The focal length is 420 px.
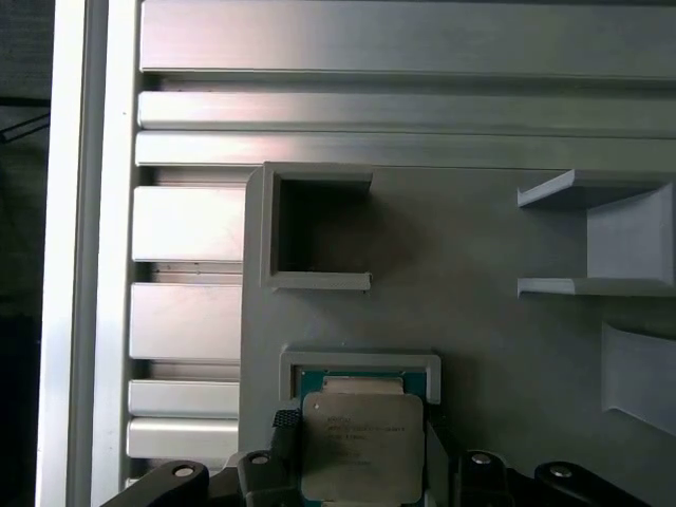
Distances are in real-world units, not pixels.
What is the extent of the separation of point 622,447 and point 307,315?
0.436ft

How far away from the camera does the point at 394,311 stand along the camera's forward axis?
164mm

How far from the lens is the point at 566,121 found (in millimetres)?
173

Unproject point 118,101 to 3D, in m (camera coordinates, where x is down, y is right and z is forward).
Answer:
(-0.066, -0.092, 0.175)

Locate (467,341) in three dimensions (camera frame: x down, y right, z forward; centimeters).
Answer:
(3.3, 5.1, 16.3)

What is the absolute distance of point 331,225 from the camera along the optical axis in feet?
0.539

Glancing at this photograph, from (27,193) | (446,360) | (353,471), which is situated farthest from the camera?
(27,193)

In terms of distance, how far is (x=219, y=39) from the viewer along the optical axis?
175 mm

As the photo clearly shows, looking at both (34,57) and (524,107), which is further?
(34,57)

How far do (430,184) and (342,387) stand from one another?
0.085 meters

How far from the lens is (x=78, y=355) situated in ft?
0.568

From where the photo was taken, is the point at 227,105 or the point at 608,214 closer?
the point at 608,214

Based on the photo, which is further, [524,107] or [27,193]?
[27,193]

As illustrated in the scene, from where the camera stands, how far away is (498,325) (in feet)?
0.536

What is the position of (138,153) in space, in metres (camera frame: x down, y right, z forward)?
(-0.044, -0.083, 0.175)

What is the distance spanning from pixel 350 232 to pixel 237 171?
5.5 cm

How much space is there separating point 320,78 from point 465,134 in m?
0.065

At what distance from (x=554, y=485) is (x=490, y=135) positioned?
12.9cm

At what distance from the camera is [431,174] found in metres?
0.167

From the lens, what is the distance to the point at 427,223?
0.165 meters

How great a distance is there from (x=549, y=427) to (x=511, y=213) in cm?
8.5

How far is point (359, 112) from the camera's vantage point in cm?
17.4

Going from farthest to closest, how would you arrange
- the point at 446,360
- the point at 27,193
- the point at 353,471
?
the point at 27,193 → the point at 446,360 → the point at 353,471
